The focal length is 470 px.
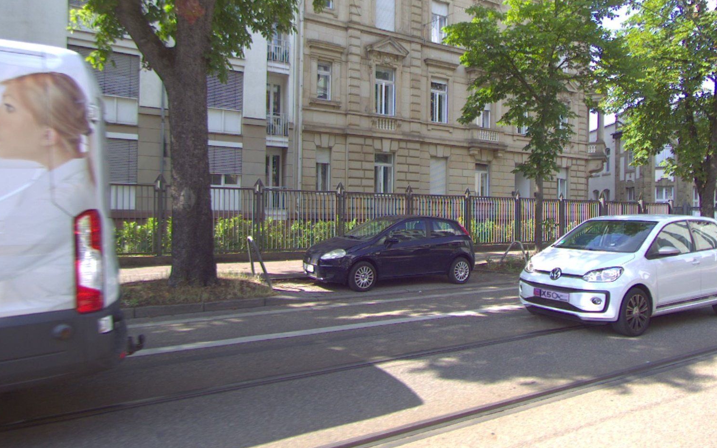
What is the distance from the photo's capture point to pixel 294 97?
19853 mm

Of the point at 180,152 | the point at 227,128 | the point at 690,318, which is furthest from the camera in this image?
the point at 227,128

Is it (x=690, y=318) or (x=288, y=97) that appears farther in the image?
(x=288, y=97)

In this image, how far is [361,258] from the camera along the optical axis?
954cm

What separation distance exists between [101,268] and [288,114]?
57.3 ft

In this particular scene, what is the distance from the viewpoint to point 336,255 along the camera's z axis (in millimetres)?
9304

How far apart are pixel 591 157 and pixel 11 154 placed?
30.8m

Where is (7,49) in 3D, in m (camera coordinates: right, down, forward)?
(-2.11, -1.01, 2.86)

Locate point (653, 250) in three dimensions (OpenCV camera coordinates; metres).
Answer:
(3.87, 0.34, 6.08)

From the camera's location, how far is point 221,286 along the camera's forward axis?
27.4ft

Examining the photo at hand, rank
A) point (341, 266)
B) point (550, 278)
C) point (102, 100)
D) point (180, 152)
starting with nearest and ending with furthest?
point (102, 100) < point (550, 278) < point (180, 152) < point (341, 266)

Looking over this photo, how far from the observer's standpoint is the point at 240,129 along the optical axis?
18.9 metres

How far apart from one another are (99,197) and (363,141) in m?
18.7

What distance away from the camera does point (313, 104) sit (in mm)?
20329

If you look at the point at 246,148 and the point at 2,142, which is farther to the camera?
the point at 246,148

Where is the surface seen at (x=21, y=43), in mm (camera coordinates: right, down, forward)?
(-2032, -1052, 2875)

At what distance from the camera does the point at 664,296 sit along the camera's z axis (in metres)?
6.09

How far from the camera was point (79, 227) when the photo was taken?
2996 millimetres

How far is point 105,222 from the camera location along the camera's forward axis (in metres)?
3.15

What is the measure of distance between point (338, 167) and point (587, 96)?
1084 centimetres

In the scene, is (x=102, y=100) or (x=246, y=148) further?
(x=246, y=148)

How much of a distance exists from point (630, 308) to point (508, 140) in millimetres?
21456

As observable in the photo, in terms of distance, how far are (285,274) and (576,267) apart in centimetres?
638
